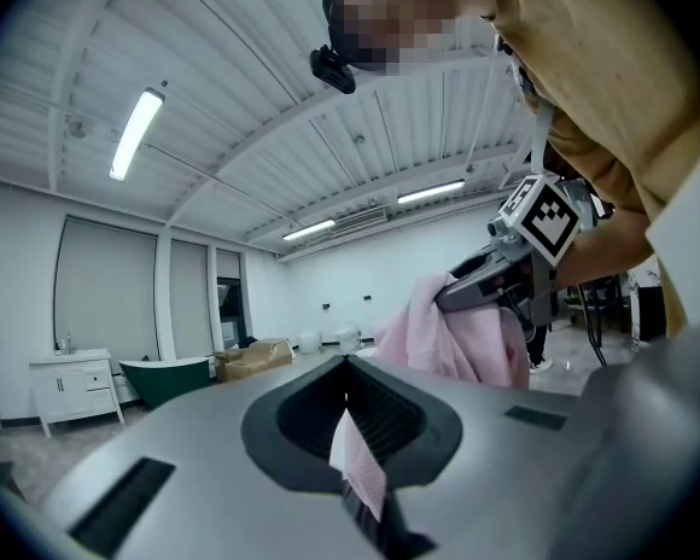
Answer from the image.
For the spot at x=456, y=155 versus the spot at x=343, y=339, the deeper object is the spot at x=343, y=339.
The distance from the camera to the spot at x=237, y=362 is 7ft.
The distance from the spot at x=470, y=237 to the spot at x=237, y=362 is 16ft.
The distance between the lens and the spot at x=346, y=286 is 15ft.
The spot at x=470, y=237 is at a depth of 12ft.
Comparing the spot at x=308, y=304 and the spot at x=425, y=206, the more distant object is the spot at x=308, y=304.
